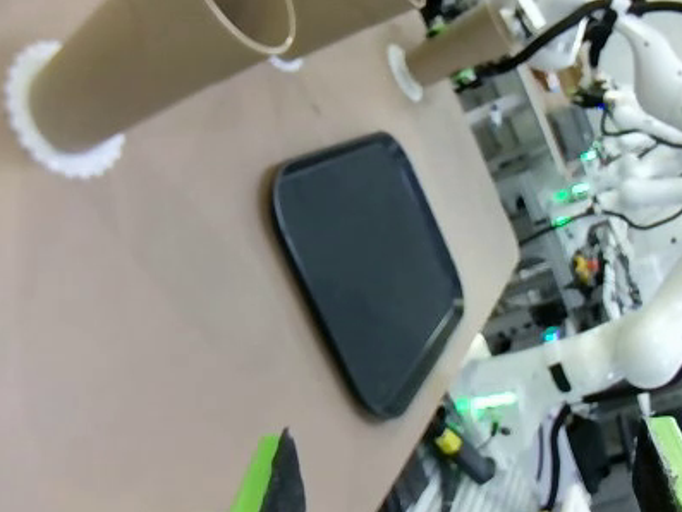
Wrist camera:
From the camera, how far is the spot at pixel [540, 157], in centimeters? 284.1
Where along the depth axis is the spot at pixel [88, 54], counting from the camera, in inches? 12.4
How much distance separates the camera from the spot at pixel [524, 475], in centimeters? 123.6
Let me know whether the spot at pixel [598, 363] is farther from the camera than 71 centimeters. yes
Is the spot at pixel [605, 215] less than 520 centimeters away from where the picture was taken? yes
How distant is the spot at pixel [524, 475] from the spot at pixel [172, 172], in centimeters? 107.0
